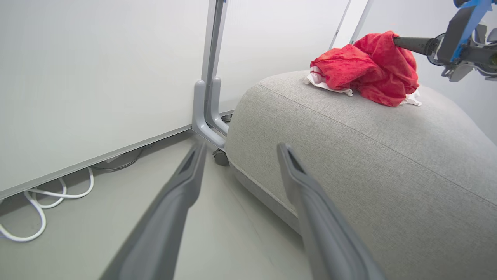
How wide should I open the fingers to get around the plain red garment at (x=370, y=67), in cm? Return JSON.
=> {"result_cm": 15.7}
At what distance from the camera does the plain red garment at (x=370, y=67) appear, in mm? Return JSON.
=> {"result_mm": 338}
